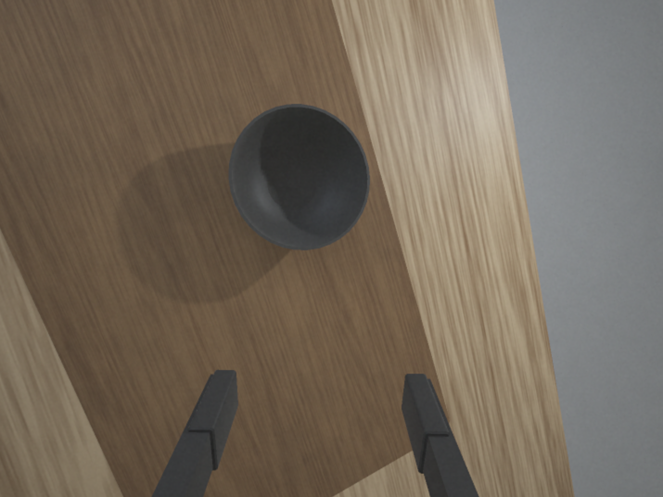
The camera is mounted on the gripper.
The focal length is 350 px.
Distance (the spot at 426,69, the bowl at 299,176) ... 224mm
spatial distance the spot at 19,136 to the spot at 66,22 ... 117mm
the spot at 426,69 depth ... 456mm
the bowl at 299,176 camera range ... 407mm
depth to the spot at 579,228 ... 1745mm
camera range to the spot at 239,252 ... 395mm
